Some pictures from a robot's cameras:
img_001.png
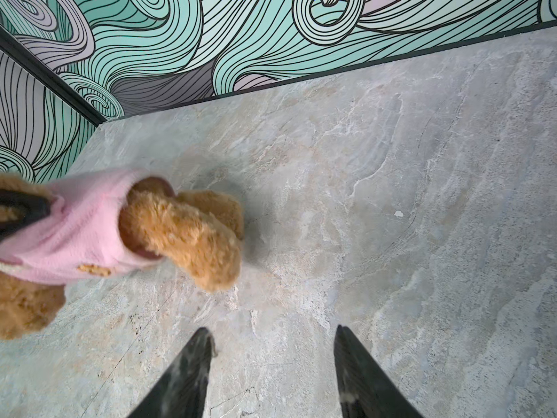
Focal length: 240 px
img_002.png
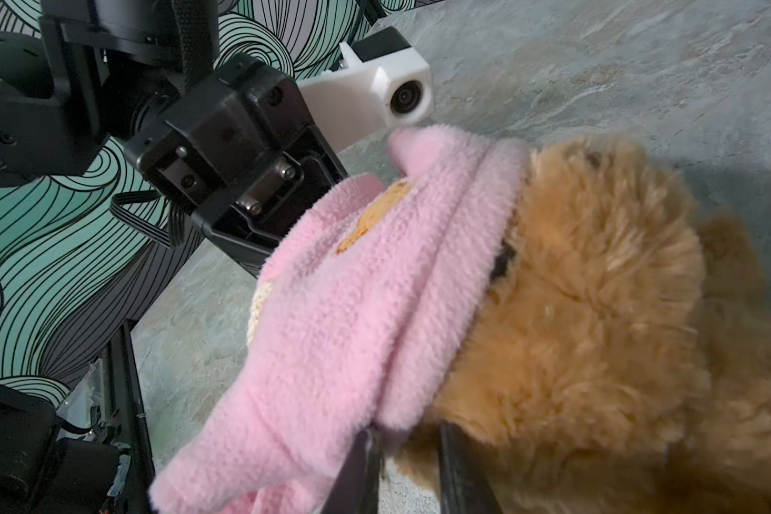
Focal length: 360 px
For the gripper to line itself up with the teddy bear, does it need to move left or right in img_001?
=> left
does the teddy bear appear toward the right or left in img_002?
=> right
